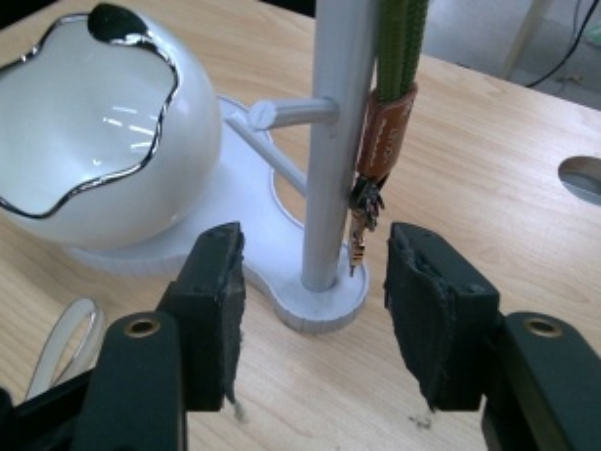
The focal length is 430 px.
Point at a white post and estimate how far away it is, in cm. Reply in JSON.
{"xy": [356, 61], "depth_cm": 12.5}
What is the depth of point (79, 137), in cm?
27.8
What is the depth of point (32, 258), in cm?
27.1
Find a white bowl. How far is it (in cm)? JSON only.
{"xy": [98, 118], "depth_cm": 27.6}
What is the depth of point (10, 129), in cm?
24.9
